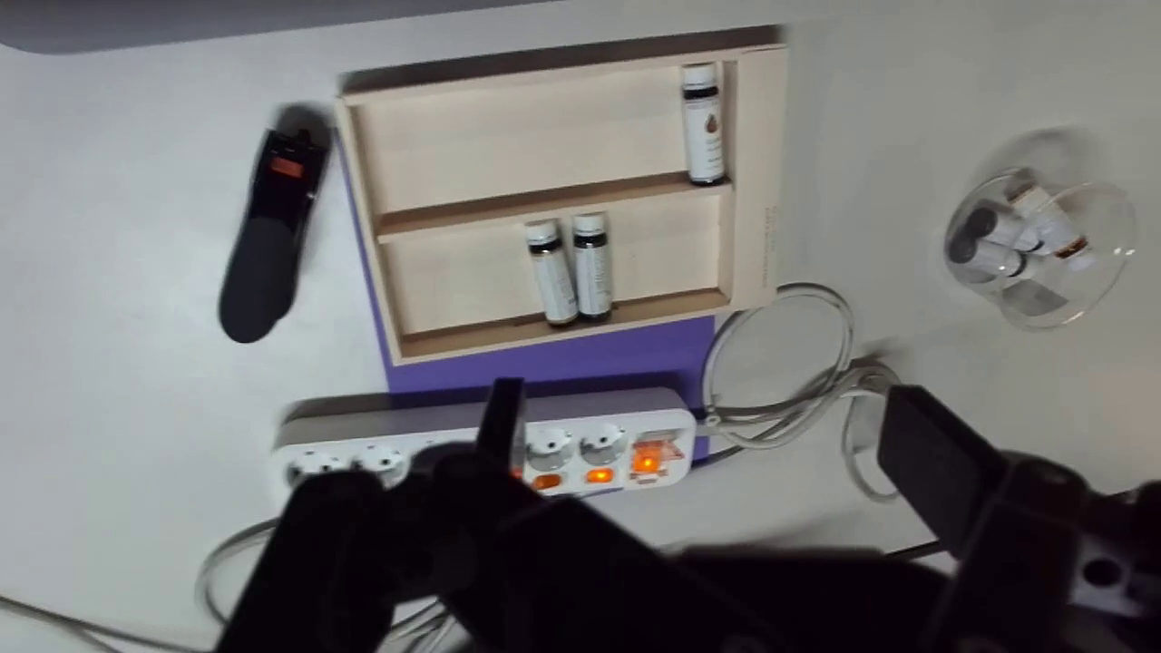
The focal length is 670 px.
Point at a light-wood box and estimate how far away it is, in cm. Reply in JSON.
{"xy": [485, 152], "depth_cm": 43.5}
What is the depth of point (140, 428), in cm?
46.3
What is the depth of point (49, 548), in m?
0.49
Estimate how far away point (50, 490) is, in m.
0.47
